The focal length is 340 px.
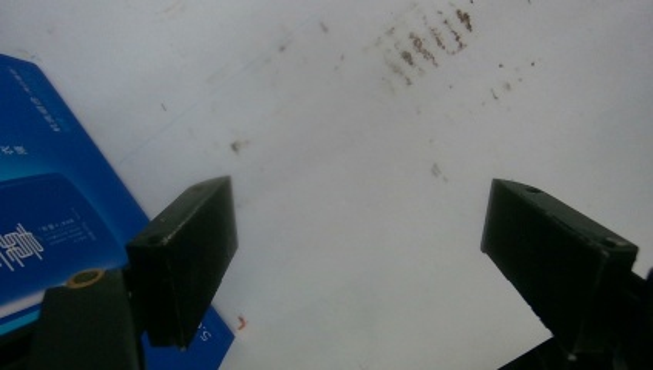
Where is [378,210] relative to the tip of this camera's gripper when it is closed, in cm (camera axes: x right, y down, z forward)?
(2.8, 1.1, 13.1)

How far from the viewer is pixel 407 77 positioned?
23.1 centimetres

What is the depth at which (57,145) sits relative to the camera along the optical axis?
208 mm

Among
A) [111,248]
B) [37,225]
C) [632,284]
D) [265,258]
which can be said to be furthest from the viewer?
[265,258]

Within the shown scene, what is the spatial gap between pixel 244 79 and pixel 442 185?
0.525 feet

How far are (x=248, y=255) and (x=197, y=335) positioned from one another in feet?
0.204

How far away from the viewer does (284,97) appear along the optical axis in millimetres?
234

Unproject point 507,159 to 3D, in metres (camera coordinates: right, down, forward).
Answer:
(0.129, -0.018, 0.238)

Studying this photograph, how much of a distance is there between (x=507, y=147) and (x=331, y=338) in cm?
19.4

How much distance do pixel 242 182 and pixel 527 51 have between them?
0.717ft

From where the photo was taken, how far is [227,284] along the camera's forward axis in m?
0.254

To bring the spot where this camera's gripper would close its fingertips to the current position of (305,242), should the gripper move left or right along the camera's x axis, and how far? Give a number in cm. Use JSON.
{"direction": "left", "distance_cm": 2.5}

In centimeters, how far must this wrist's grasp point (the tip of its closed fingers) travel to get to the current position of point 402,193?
13.7

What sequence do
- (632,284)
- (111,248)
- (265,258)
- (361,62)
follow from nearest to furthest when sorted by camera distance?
1. (632,284)
2. (111,248)
3. (361,62)
4. (265,258)

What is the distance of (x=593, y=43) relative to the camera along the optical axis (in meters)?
0.226

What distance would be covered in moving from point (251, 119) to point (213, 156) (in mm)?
39

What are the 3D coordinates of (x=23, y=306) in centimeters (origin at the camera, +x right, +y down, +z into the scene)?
(-12.9, 5.1, 14.1)

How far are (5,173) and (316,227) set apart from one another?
178mm

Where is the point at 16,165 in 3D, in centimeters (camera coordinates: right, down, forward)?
(-16.4, -1.0, 17.6)

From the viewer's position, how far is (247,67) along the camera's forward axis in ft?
0.760

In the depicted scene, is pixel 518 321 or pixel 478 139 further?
pixel 518 321

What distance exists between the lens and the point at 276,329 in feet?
0.852

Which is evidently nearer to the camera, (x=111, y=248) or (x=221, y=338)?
(x=111, y=248)

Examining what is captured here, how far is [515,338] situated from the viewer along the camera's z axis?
0.260 meters

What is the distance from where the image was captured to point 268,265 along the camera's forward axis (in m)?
0.252

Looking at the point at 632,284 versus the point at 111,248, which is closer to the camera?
the point at 632,284

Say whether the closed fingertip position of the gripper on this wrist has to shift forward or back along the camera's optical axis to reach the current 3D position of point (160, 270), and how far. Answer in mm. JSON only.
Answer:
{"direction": "back", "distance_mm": 45}
